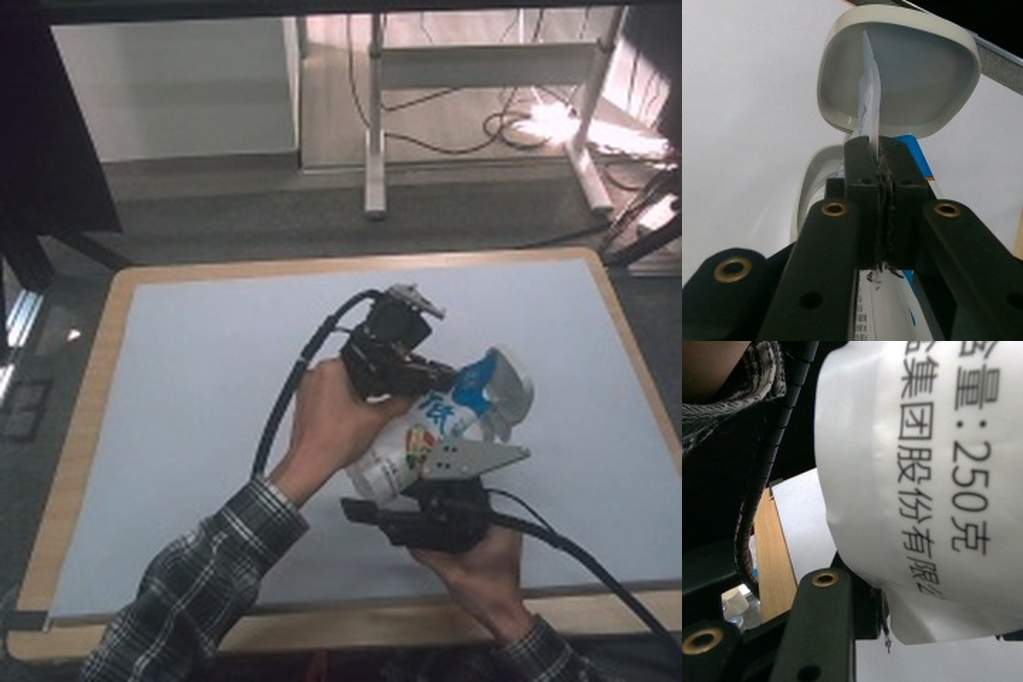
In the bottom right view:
Operator: Could you estimate how far the point at 833,510 is from the camera?
Robot: 7.5 cm
Operator: Compare the depth of the point at 777,608 and the point at 854,539. Which is farther?
Robot: The point at 777,608
Operator: How far away from the viewer does the point at 1017,455 sit?
Robot: 4.4 cm
Operator: Next, the distance between the point at 1017,455 and the point at 814,665.
Robot: 4.7 cm
Operator: How far into the scene is the point at 882,659, counting from the camera?
Robot: 18.3 cm
Operator: Distance of the point at 814,665 from the lens?
Robot: 5.3 cm
